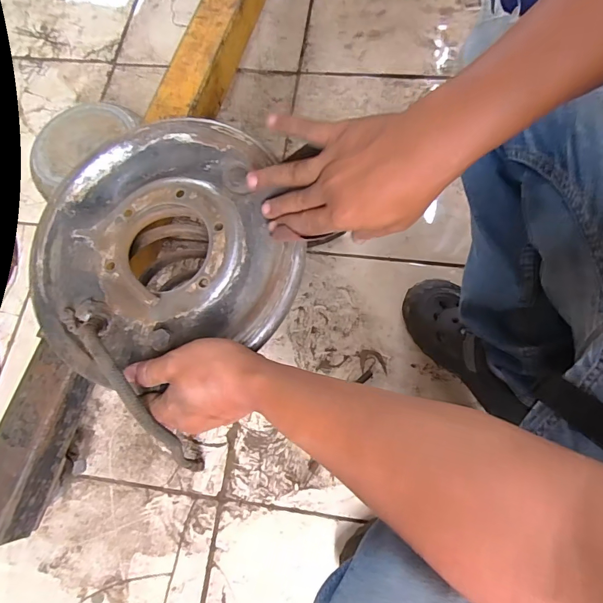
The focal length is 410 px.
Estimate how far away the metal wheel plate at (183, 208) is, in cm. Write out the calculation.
Edge pixels: (31, 251), (305, 251)
Actual size ≈ 25.8 cm
Size in pixels = 305 - 31 = 274 px
Depth = focal length * actual size / size in pixels = 410 * 25.8 / 274 = 38.6 cm
